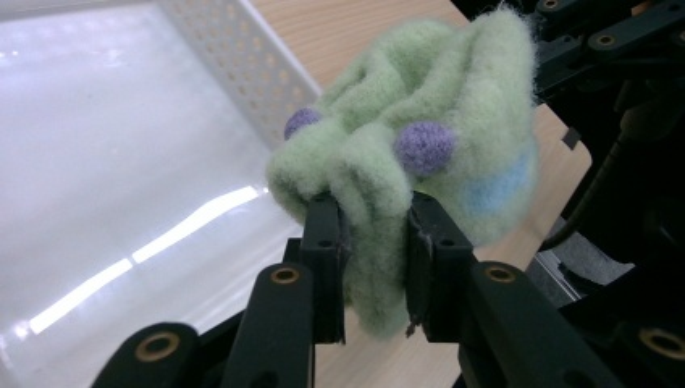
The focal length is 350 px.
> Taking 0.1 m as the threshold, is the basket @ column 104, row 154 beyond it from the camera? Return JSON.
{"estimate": true}
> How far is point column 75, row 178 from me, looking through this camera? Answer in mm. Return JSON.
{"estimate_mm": 215}
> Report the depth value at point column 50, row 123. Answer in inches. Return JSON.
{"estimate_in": 8.8}
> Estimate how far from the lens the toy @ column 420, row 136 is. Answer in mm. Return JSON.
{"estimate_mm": 86}
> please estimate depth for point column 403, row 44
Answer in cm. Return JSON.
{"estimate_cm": 10.7}
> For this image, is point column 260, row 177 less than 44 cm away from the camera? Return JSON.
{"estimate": true}
